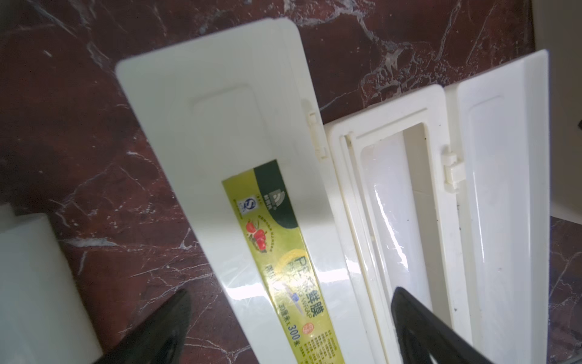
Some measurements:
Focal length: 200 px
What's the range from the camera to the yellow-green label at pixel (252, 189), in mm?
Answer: Approximately 107 millimeters
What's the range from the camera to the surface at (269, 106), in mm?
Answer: Approximately 101 millimeters
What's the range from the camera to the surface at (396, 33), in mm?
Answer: Approximately 205 millimeters
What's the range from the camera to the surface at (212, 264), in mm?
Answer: Approximately 108 millimeters
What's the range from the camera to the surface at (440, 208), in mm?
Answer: Approximately 160 millimeters
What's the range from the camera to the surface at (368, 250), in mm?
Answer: Approximately 146 millimeters
